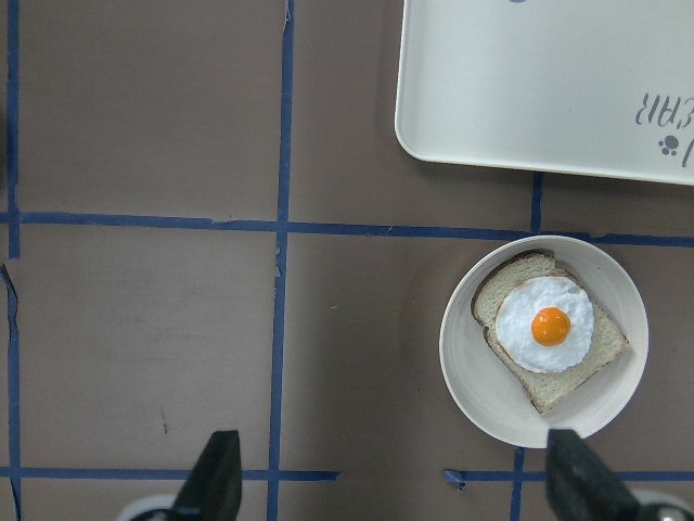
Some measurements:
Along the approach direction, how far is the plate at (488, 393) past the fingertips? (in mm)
approx. 315 millimeters
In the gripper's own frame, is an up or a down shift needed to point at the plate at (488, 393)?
down
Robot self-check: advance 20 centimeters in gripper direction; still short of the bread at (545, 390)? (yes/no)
yes
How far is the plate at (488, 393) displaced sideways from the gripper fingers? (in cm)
right 11.8 centimeters
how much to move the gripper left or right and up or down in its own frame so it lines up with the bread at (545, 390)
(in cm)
right 17.0 centimeters, then down 9.8 centimeters
